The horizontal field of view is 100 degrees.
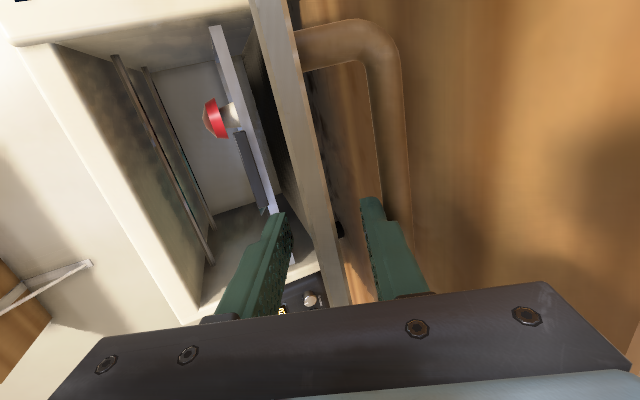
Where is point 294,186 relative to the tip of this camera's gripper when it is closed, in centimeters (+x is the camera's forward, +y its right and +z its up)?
(21.5, -3.8, 3.0)

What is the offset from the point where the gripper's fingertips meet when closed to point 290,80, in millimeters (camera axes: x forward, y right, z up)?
(-65, -13, 50)

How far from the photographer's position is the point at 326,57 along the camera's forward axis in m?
0.10

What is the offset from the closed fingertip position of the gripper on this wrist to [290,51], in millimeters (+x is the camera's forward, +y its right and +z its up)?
(-69, -12, 58)

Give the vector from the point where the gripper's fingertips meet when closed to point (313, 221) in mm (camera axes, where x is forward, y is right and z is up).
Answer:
(-44, -6, 3)

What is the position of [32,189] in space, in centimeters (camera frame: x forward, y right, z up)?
(51.7, -55.5, 2.0)

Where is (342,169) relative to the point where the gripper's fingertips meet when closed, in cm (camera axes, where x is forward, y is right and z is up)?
(11.4, 1.9, 4.2)

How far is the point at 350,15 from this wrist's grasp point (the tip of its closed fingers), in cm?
12.5

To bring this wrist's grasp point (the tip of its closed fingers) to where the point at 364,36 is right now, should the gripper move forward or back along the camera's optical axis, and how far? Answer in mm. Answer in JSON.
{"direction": "back", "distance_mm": 56}

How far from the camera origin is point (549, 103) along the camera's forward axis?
0.257ft

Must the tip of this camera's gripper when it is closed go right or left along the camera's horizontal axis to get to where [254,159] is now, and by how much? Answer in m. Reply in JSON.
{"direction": "left", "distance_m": 0.067}

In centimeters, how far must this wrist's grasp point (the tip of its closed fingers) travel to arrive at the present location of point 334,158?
13.9

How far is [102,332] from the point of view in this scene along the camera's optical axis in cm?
65.5

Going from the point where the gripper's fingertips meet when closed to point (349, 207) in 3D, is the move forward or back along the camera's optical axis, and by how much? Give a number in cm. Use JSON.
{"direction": "forward", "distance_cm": 13.3}

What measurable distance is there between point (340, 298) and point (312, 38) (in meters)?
0.11

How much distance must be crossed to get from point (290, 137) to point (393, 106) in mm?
45

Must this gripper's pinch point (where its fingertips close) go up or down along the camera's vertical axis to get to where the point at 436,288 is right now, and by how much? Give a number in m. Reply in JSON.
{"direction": "down", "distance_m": 0.045}

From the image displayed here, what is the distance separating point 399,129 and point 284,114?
50 mm

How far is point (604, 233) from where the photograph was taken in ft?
0.25

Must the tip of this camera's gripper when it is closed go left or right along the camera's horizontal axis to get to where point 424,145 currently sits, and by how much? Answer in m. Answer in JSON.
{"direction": "right", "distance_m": 0.051}
